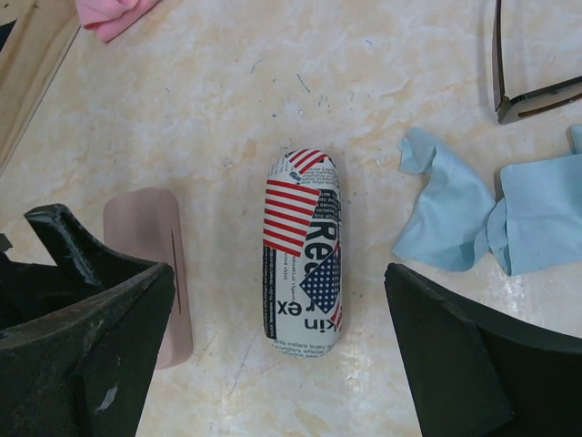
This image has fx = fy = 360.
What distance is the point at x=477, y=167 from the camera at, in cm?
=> 26.5
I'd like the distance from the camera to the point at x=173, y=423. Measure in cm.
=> 31.8
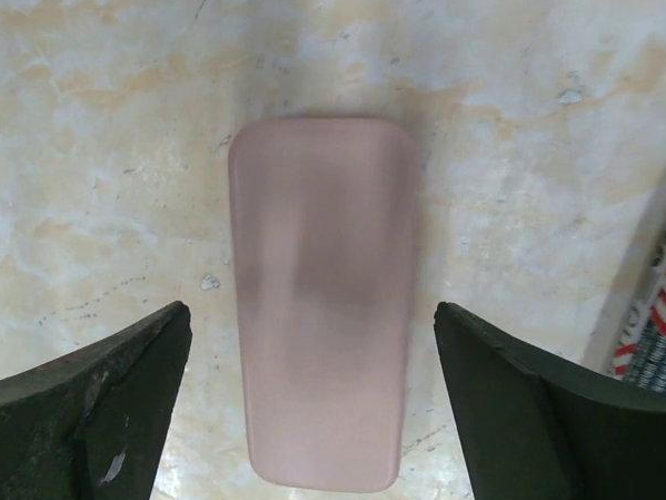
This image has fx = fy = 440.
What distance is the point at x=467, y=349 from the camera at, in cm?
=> 11.9
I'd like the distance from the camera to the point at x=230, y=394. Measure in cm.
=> 22.2
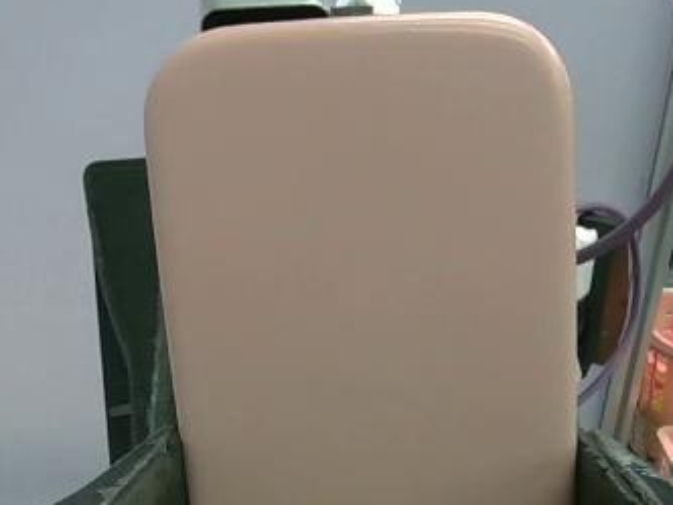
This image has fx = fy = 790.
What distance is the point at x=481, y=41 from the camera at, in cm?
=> 12.7
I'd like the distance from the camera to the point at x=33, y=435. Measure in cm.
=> 81.9
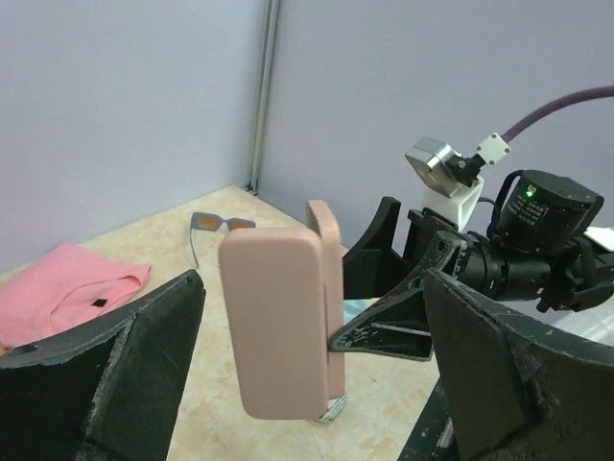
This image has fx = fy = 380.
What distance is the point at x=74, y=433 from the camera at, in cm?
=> 7.1
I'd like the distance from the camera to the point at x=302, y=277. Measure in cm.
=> 24.7
